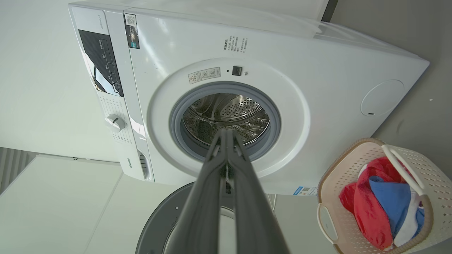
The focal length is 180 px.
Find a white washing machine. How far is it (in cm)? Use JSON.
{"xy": [203, 66], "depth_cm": 41.8}
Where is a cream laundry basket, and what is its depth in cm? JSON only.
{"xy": [339, 232], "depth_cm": 49.9}
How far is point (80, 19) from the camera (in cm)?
35.7
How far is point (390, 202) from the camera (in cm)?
38.1
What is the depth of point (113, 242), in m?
0.875
